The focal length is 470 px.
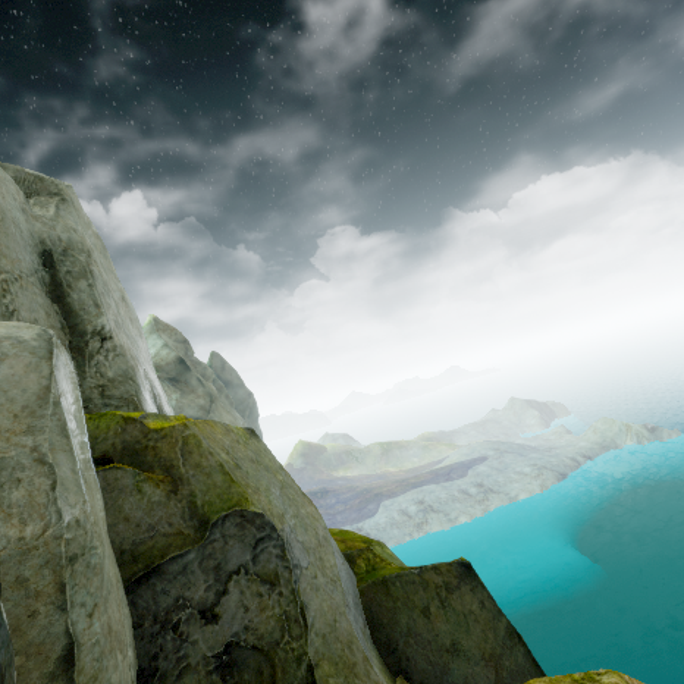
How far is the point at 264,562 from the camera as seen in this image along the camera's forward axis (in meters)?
8.48

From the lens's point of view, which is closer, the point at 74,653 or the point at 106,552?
the point at 74,653

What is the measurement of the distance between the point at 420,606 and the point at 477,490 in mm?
46566

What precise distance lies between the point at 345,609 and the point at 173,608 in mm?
3397

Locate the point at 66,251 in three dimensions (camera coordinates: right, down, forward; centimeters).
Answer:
(-694, -227, 1228)

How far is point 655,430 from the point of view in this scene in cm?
5937

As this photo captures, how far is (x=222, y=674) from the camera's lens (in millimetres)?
7357

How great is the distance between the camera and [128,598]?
706 centimetres

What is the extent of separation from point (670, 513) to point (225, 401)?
56759 mm

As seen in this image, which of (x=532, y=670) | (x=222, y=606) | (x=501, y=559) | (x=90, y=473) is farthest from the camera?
(x=501, y=559)

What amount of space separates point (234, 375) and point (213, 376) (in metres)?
8.24

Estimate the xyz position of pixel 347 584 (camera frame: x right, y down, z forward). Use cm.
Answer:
(14, 527, 1016)

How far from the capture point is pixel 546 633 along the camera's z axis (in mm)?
35961

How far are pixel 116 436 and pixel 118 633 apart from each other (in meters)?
4.57

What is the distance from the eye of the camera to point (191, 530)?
8.01 meters

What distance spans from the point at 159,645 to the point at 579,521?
53.5 m

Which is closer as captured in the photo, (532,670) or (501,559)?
(532,670)

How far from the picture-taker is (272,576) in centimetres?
840

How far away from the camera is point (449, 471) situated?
60.5 m

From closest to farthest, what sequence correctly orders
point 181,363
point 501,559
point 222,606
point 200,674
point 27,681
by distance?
point 27,681, point 200,674, point 222,606, point 501,559, point 181,363

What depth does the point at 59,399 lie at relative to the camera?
4.82 metres

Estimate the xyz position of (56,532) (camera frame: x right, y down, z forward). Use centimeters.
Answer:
(-241, 162, 411)

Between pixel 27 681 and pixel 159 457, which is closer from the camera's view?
pixel 27 681
